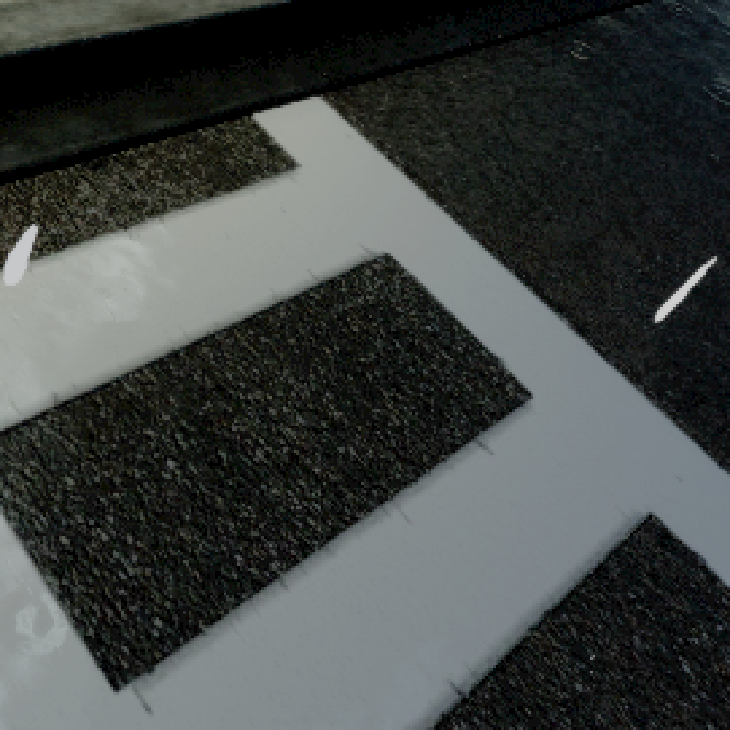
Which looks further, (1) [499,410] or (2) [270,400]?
(1) [499,410]

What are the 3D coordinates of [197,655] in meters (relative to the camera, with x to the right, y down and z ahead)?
(-0.46, 0.77, 2.38)

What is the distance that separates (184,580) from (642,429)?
6.29 feet

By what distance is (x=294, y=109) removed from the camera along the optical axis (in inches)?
160

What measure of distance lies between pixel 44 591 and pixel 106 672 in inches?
10.8

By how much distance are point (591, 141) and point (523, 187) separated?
0.75 m

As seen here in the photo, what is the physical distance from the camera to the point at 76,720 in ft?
7.15

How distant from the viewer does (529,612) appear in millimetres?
2837

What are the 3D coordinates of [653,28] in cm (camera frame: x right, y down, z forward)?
(197, -235, 600)

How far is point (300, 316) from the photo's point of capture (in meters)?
3.25

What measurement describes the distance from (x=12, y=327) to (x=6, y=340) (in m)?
0.06

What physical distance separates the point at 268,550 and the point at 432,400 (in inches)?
35.7

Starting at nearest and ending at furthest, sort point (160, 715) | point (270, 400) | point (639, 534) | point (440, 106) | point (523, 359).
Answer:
1. point (160, 715)
2. point (270, 400)
3. point (639, 534)
4. point (523, 359)
5. point (440, 106)

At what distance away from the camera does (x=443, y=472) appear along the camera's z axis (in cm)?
305

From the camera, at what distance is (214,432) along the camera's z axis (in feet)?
9.23

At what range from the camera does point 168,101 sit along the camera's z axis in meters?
3.66

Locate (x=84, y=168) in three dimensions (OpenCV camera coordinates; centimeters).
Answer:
(-114, -80, 333)

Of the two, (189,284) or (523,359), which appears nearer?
(189,284)

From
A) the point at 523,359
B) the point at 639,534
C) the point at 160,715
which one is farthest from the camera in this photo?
the point at 523,359

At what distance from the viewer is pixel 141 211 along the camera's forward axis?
10.8 ft

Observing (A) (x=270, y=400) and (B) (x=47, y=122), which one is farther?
(B) (x=47, y=122)

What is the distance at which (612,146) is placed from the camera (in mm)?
4804

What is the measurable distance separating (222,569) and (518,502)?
1.08 meters
